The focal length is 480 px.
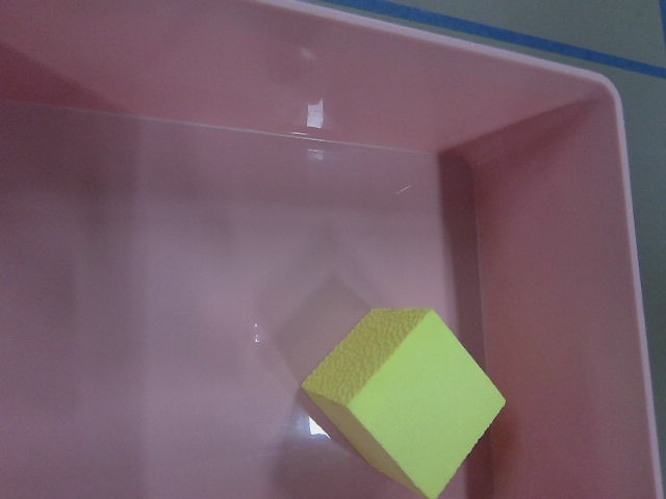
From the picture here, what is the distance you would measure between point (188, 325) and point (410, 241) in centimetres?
13.7

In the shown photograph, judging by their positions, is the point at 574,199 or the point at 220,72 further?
the point at 574,199

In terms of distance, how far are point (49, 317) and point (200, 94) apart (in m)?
0.121

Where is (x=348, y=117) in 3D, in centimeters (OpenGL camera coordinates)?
(0.8, 7.0, -25.2)

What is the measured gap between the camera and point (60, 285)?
219mm

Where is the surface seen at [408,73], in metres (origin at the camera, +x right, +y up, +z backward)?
(0.033, 0.079, -0.214)

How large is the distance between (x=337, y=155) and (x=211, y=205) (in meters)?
0.079

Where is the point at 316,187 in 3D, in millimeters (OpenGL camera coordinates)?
(-9, 36, -273)

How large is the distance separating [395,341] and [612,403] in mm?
109

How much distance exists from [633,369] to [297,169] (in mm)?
193

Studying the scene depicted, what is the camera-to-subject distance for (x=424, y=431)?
212 mm

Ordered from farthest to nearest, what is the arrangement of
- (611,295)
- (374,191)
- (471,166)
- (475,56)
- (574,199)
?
(471,166), (374,191), (574,199), (611,295), (475,56)

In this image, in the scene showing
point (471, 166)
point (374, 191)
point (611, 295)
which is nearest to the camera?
point (611, 295)

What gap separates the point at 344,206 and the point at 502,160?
10.5 cm

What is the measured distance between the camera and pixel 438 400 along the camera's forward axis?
21.6cm

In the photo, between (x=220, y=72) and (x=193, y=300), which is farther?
(x=193, y=300)

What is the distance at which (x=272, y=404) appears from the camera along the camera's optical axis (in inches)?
9.79

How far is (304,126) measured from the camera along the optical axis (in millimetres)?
260

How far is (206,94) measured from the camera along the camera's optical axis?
0.222m

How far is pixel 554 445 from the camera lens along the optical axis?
259 millimetres

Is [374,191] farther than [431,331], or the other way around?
[374,191]

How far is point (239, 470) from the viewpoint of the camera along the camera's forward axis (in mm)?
239

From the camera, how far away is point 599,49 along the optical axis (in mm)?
392
